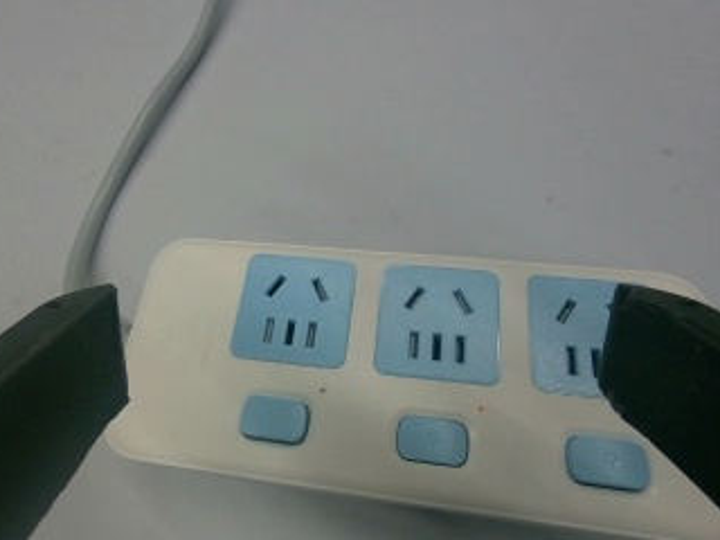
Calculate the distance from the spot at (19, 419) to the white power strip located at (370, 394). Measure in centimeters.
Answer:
Approx. 9 cm.
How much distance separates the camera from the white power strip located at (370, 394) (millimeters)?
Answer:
Approx. 135 mm.
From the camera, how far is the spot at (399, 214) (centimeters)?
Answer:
Approx. 19 cm.
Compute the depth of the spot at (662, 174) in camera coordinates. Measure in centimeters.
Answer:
Approx. 20 cm.
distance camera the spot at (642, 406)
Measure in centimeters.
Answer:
Approx. 9 cm.
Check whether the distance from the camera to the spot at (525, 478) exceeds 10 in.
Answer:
No.
